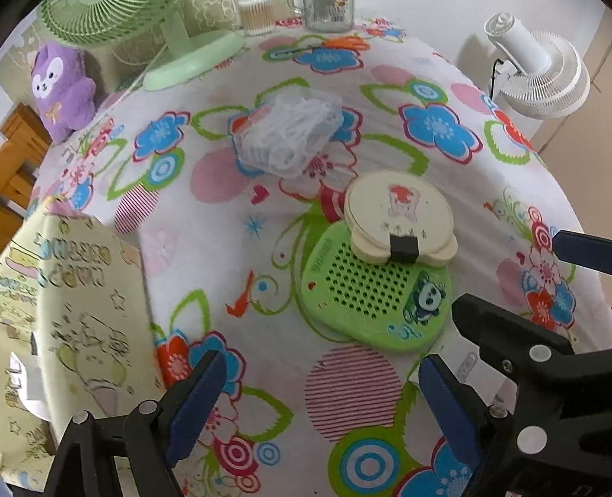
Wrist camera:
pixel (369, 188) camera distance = 171 millimeters
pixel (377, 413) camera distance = 128 millimeters
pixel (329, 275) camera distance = 156 millimeters
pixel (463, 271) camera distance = 157 millimeters
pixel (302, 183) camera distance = 194 millimeters
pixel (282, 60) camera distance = 281 millimeters
